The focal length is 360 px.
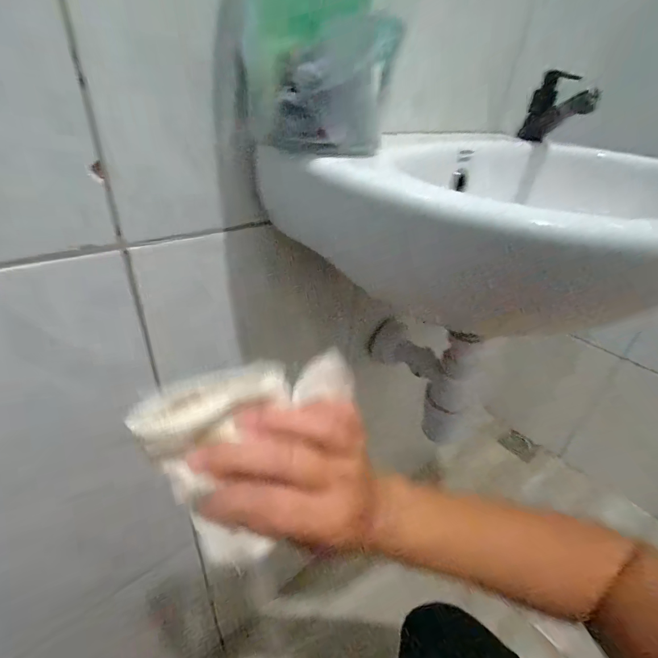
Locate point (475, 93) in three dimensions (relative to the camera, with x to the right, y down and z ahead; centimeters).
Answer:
(21.5, -34.5, 52.5)

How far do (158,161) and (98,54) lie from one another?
0.06m

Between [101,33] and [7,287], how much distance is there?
0.16 m

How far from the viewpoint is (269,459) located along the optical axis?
0.17m

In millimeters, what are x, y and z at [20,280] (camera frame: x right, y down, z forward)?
(-197, -31, 228)

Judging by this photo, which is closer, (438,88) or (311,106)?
(311,106)

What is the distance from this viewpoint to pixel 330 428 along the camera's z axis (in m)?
0.19

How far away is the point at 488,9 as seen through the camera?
0.47 metres

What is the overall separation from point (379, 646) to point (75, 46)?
867 millimetres

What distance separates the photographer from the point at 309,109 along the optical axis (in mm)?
214

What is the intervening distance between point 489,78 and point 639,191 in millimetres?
276

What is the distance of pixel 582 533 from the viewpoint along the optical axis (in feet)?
0.93

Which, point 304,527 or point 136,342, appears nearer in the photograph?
point 304,527

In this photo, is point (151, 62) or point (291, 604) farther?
point (291, 604)

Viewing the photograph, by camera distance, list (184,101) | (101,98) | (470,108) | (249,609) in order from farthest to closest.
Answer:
(249,609)
(470,108)
(184,101)
(101,98)

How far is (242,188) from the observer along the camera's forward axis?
284 millimetres

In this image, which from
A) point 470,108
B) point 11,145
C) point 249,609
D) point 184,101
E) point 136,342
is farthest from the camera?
point 249,609

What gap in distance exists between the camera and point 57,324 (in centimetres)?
25.4

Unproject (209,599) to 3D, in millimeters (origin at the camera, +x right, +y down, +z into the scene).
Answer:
(-223, 506, 669)

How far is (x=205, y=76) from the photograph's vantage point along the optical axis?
0.24 metres

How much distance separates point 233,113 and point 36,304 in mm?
189

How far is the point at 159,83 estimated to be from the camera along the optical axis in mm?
225
